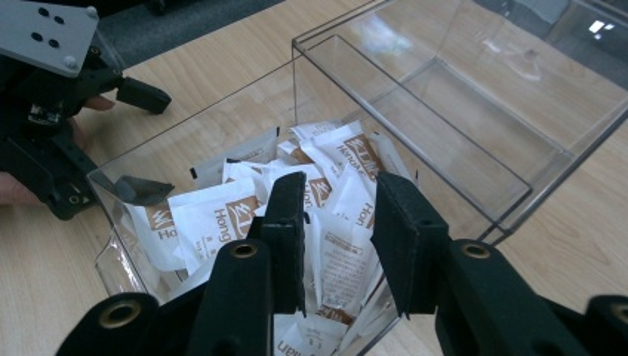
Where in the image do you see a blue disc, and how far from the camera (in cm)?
not visible

Point to any sachets, then give the depth in cm.
(224, 215), 18.3 cm

Please determine how far apart the spot at (206, 131) and the spot at (399, 212) are. Give it in cm. Number only.
14.3

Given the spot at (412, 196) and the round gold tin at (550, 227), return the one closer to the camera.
round gold tin not visible

